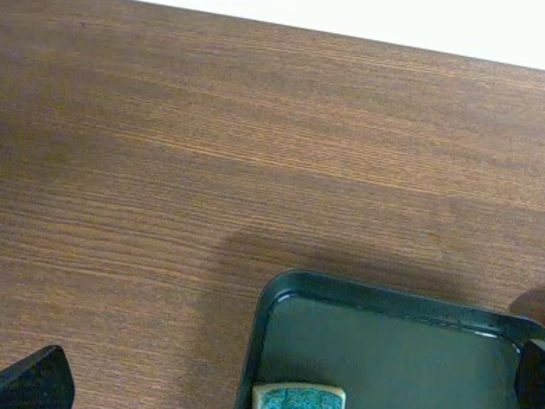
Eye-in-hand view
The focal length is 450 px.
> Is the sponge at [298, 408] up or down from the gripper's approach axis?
down
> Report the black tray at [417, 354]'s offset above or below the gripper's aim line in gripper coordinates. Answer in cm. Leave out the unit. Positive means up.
-14.8
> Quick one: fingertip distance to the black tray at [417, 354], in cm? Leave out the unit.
23.0
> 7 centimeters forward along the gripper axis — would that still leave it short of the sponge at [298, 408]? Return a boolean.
true
